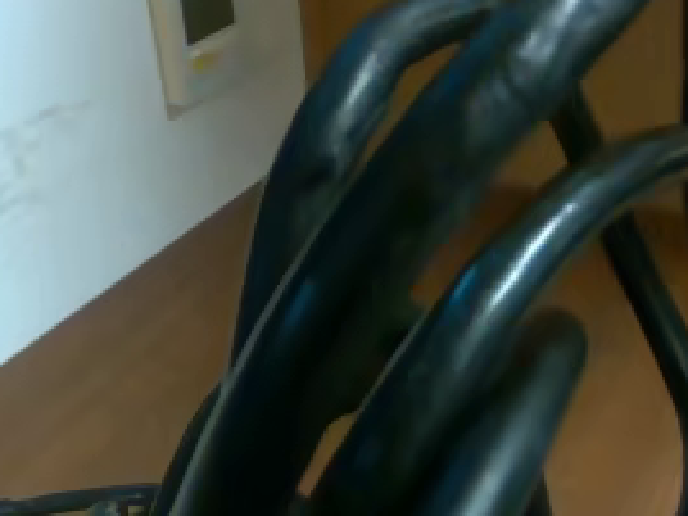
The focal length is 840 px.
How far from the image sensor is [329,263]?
6.7 cm

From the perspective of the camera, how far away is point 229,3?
0.84 meters

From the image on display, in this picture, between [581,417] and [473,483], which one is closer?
[473,483]

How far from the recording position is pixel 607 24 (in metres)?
0.07

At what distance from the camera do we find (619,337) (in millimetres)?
691

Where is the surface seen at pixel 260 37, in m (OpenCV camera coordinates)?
(-0.093, -0.239, 0.901)

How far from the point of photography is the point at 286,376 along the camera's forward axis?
6.7 cm

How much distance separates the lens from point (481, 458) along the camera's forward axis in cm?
7.0

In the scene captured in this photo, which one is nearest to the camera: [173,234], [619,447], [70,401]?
[619,447]

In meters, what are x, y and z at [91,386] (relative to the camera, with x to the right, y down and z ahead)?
(-0.209, 0.106, 0.666)

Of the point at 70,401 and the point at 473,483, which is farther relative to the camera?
the point at 70,401

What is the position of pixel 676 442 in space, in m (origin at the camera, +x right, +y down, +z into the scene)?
(0.215, 0.122, 0.591)

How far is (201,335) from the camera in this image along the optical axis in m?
0.72

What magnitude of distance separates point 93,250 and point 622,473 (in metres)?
0.48

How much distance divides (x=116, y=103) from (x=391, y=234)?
727mm

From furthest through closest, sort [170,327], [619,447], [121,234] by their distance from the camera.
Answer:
[121,234] → [170,327] → [619,447]

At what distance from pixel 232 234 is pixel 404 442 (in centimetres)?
81.4

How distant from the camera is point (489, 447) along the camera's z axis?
0.07m

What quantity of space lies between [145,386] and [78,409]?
0.186 ft

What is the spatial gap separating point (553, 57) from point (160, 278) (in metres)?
0.76

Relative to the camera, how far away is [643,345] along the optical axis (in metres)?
0.68
